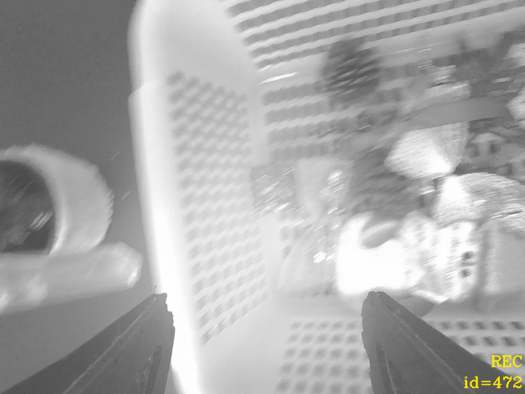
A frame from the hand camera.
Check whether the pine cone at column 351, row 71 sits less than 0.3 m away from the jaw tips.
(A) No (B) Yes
B
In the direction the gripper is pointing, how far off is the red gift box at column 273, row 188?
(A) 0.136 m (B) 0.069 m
A
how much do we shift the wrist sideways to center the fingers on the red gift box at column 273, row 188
0.005 m to the right
